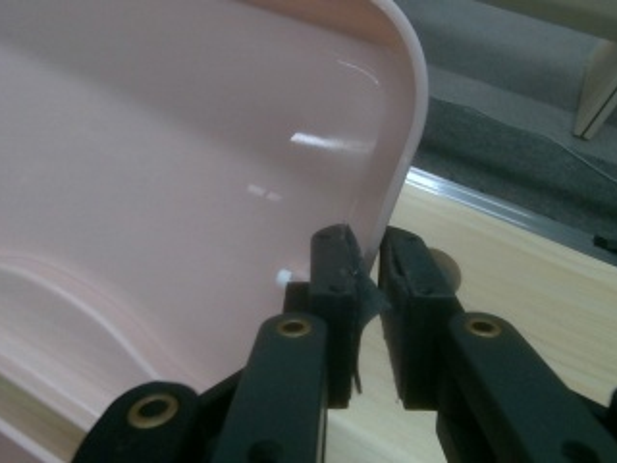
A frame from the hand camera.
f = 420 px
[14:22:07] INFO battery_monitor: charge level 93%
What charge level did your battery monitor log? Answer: The battery monitor logged a charge level of 93%.
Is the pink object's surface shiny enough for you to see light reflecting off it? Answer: Yes, there are bright reflections on its glossy surface.
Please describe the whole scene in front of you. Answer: A glossy pale pink object with a raised rim and a rounded corner fills much of the left side, with two black gripper fingers at its edge. It's over a light wood surface with a metallic strip along its edge. Beyond that is a grey floor with a thin cable on it.
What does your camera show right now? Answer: My dark gripper fingers are at the edge of a shiny pale pink tray-like object on a light wooden surface.
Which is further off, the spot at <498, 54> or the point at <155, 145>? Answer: spot at <498, 54>
